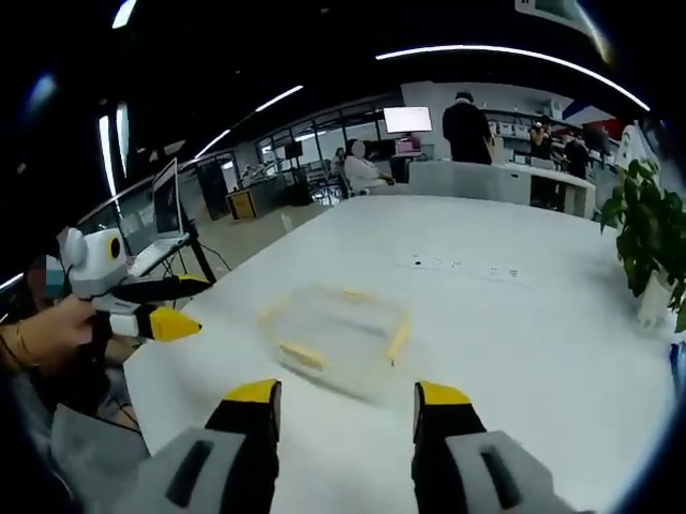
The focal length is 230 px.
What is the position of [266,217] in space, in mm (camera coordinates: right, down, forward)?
(-1538, -1112, 4152)

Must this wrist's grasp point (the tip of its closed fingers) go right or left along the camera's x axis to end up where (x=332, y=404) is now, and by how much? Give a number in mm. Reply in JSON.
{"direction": "left", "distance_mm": 25}

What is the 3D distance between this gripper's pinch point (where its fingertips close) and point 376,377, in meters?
0.147

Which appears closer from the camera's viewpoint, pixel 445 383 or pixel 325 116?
pixel 445 383

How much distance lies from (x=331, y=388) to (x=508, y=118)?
5.006 metres

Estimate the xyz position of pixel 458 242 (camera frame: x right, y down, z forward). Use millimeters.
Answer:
(283, -80, 508)

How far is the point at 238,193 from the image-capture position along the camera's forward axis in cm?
422.7

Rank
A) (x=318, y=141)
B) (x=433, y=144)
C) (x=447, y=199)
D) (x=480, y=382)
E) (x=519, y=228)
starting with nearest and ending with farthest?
(x=480, y=382) → (x=519, y=228) → (x=447, y=199) → (x=433, y=144) → (x=318, y=141)

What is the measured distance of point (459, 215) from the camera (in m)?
0.673

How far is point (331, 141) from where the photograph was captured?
16.217ft

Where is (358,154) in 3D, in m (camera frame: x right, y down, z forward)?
(0.149, -1.290, 2.182)

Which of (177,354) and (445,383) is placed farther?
(177,354)

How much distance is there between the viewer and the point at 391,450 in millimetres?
170

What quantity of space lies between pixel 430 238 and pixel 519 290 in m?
0.285

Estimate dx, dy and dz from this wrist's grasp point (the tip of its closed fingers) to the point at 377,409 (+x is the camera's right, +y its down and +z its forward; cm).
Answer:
(2.5, 9.4, 8.8)

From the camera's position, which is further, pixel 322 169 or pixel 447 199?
pixel 322 169

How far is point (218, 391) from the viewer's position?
0.849 feet

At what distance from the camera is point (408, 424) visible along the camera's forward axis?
0.628ft

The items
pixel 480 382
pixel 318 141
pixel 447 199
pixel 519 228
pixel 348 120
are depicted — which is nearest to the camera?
pixel 480 382

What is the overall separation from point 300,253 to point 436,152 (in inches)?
169.67

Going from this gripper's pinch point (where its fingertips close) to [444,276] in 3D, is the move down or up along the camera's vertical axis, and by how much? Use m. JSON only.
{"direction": "up", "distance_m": 0.051}

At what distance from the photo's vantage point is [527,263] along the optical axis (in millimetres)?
374

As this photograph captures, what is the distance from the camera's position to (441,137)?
351.1cm

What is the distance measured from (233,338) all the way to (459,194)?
984mm

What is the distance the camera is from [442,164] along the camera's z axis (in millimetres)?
849

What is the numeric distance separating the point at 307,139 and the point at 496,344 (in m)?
6.134

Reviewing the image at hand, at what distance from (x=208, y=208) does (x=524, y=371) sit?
6.543 m
